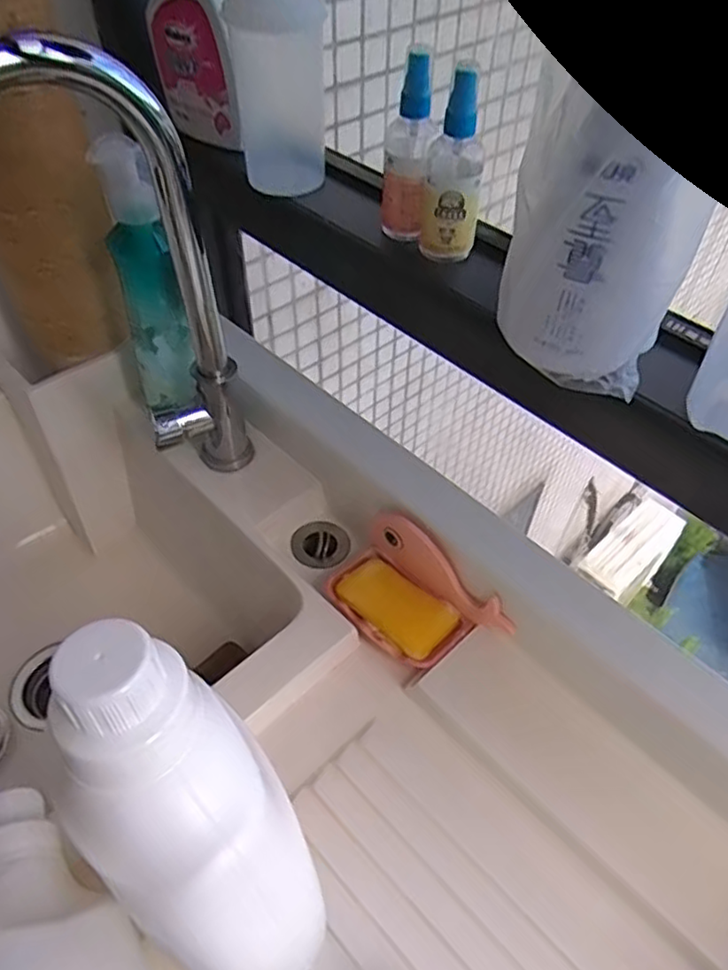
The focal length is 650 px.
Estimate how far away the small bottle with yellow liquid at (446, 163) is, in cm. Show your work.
Opposite edges: (465, 64), (445, 261)
Physical span ≈ 14.5 cm
Span in pixels = √((465 − 445)² + (261 − 64)²) = 198 px
Distance from the camera = focal length × physical span ÷ span in pixels = 650 × 14.5 ÷ 198 = 47.6 cm
